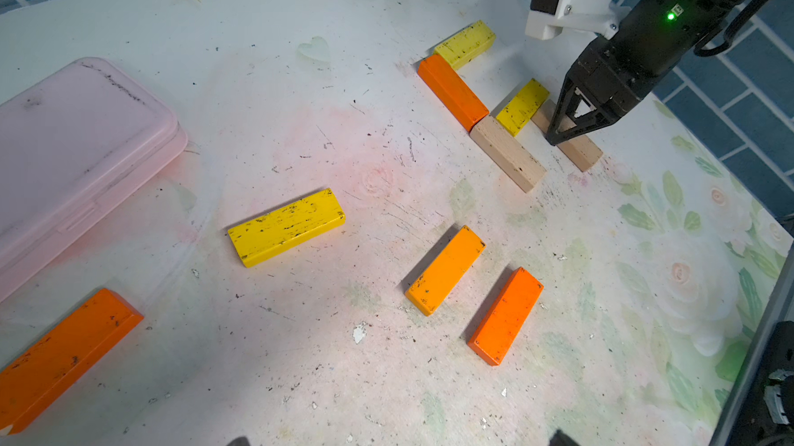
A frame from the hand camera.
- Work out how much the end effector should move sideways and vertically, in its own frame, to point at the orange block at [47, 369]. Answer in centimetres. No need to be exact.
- The alignment correction needed for the orange block at [47, 369] in the gripper's own frame is 22 cm left and 5 cm down.
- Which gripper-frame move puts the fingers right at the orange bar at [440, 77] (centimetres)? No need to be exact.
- Looks like 4 cm right, 11 cm up and 31 cm forward.
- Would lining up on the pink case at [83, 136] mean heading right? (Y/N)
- N
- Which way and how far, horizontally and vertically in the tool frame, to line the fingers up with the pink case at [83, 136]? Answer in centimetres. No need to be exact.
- The alignment correction needed for the pink case at [83, 136] in the gripper frame is 23 cm left and 7 cm up.
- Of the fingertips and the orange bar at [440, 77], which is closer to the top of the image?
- The orange bar at [440, 77] is closer to the top edge than the fingertips.
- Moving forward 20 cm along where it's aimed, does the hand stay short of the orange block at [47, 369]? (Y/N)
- N
